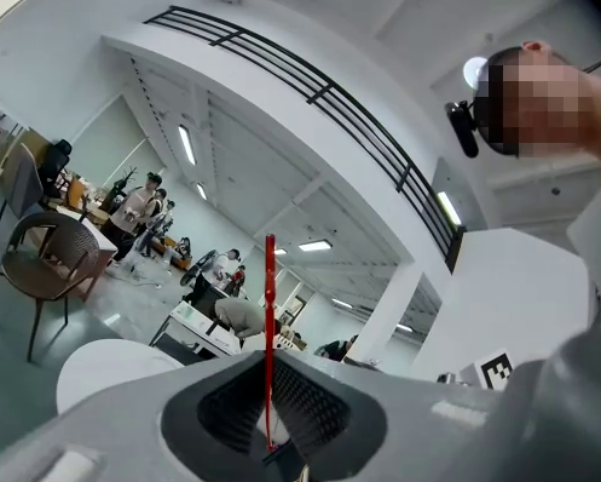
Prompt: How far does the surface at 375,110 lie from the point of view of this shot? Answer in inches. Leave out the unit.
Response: 89.9

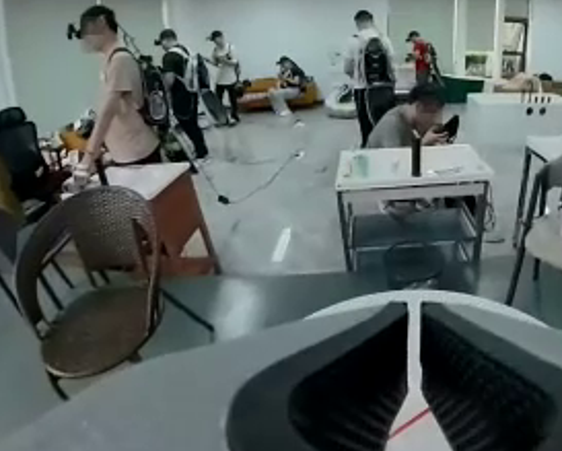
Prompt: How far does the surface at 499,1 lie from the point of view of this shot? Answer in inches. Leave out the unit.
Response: 129.9

